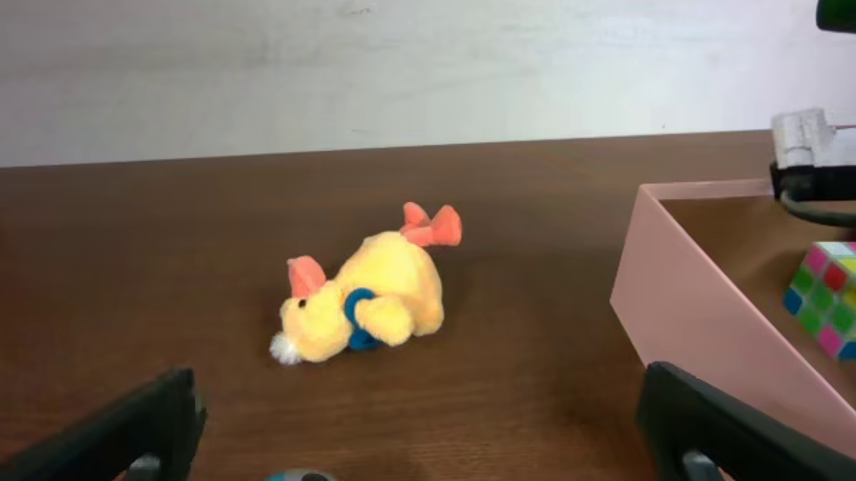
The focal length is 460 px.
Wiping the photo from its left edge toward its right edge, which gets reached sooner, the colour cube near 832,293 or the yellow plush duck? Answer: The yellow plush duck
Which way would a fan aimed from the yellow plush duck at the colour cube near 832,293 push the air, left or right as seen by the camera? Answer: Right
